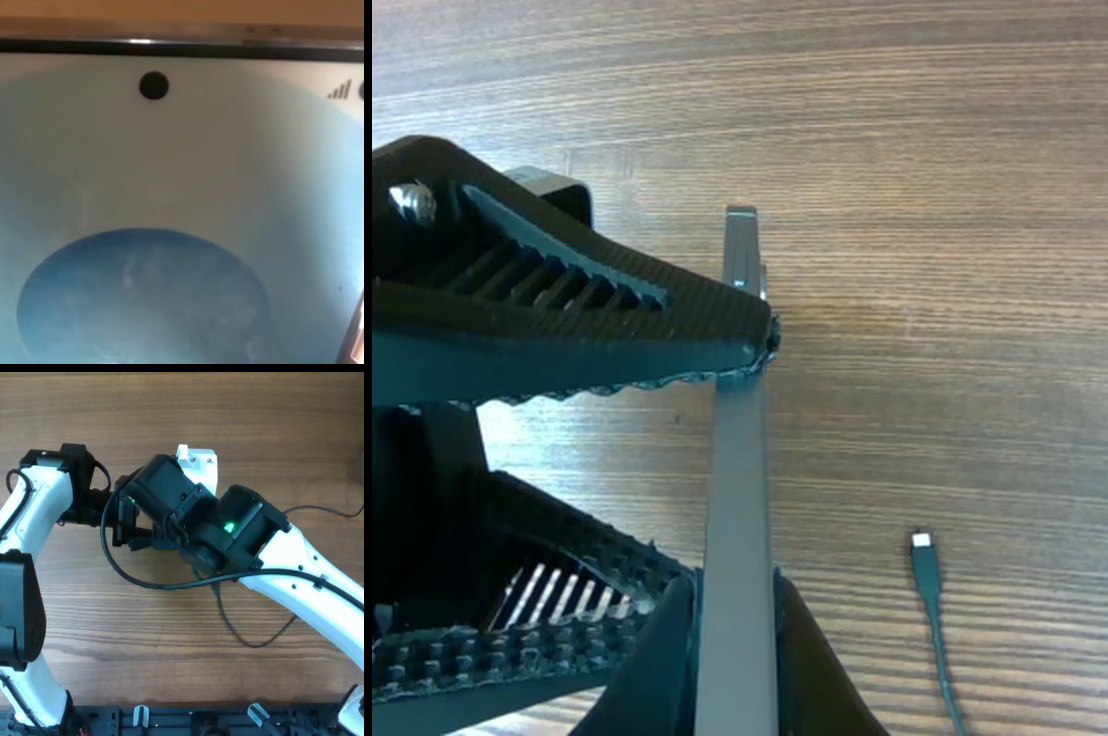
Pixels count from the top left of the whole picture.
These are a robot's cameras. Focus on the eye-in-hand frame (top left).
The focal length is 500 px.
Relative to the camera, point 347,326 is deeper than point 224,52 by 2 centimeters.
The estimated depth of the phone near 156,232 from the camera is 8 centimeters.
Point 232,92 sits 7 centimeters from the camera.
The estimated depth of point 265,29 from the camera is 7 centimeters.
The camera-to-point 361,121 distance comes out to 7 centimeters.
